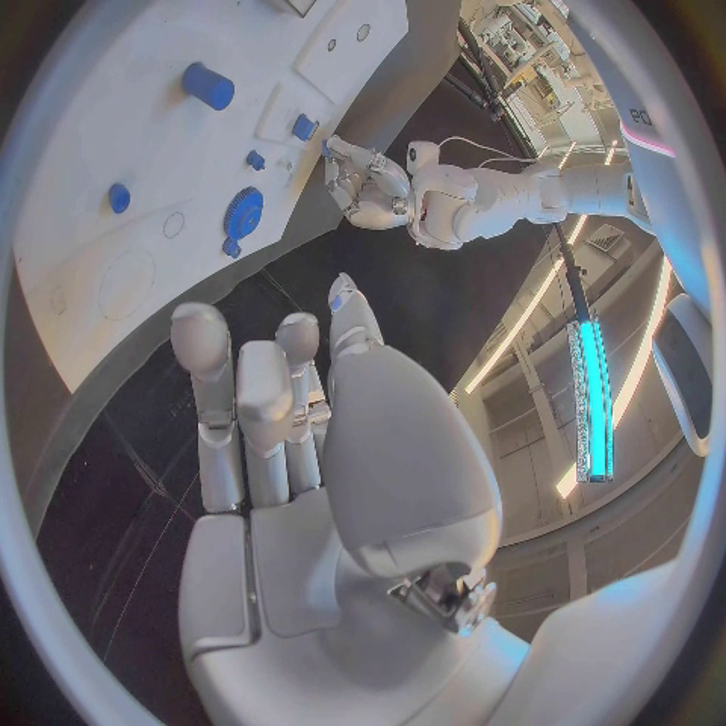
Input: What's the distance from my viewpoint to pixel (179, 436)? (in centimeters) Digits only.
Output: 51.0
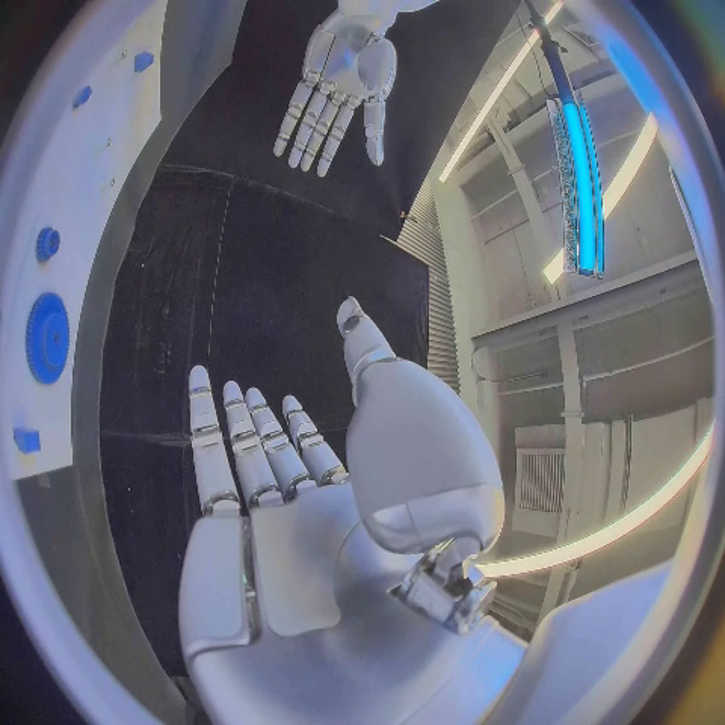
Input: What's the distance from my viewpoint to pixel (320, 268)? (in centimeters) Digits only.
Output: 77.2
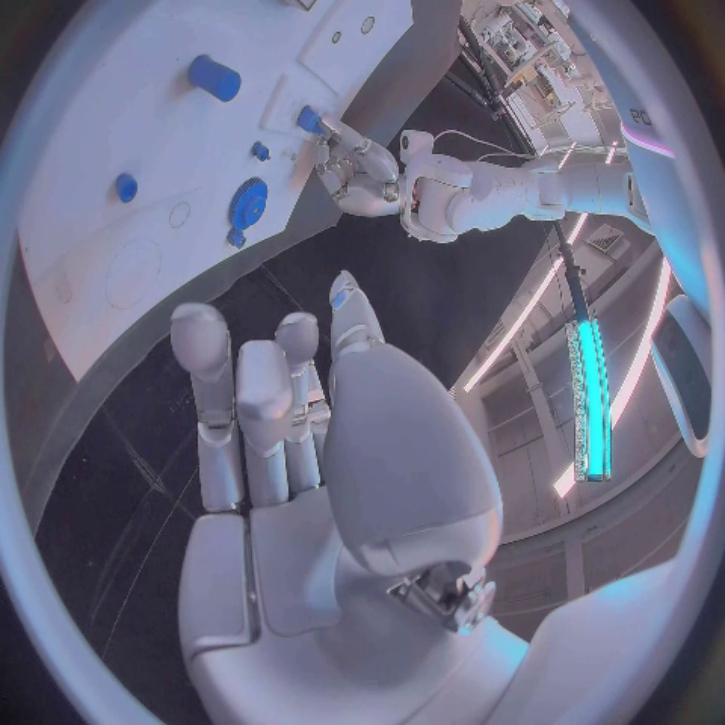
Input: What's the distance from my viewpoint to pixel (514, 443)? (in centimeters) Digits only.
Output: 217.2
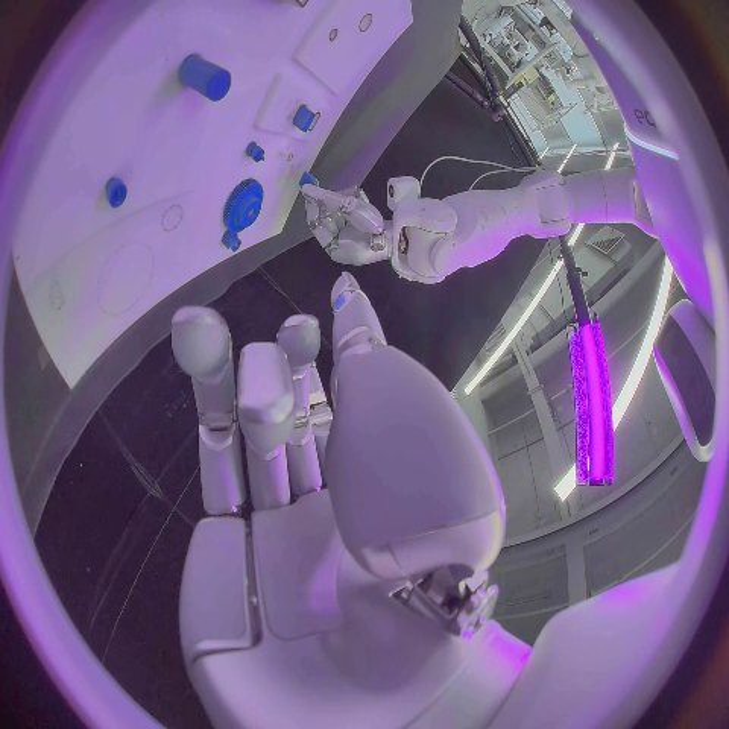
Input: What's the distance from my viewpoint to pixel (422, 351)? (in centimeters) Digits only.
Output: 123.8
